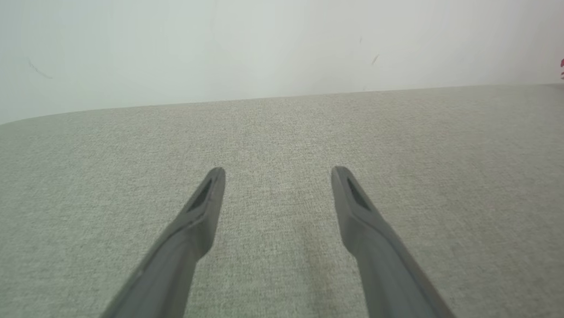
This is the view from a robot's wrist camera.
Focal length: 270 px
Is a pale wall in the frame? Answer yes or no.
yes
